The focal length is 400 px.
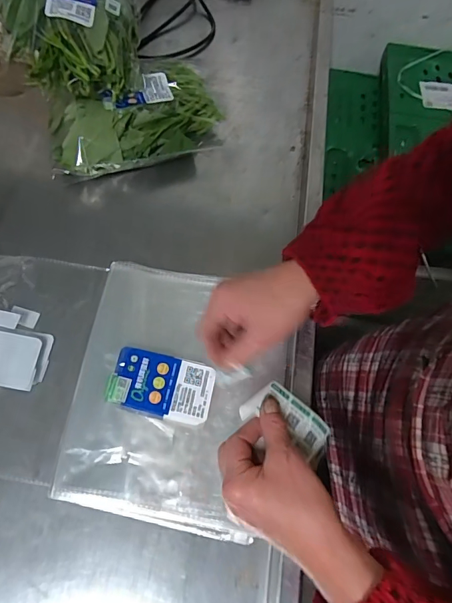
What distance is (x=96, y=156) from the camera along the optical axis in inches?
20.04

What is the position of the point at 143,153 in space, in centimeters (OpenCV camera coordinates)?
(-11.3, -20.1, 52.2)

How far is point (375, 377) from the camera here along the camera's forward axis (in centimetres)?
56.0

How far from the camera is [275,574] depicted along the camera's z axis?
1.264ft

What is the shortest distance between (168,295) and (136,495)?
0.213 meters

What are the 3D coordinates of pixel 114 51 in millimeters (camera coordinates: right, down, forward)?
(-149, -331, 502)

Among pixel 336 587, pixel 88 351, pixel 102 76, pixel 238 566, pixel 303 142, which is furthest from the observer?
pixel 303 142

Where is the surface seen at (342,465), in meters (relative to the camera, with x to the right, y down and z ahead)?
(0.169, 0.240, 0.624)

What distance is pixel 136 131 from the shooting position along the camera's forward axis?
0.516m

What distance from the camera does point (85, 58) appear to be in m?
0.478

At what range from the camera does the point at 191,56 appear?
0.646 meters

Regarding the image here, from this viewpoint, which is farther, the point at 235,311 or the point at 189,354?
the point at 189,354

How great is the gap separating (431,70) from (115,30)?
611mm

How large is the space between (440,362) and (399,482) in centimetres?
14.9

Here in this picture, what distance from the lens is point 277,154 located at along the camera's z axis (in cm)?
58.2

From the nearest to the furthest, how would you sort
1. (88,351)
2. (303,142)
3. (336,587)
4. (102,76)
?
(336,587) < (88,351) < (102,76) < (303,142)

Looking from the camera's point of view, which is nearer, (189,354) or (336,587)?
(336,587)

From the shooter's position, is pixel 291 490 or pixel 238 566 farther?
pixel 238 566

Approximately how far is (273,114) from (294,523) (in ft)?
1.796

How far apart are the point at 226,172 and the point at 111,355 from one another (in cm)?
30.7

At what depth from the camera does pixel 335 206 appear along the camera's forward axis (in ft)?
1.115

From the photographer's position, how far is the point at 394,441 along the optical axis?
452mm

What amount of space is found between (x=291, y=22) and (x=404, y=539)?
0.783 meters
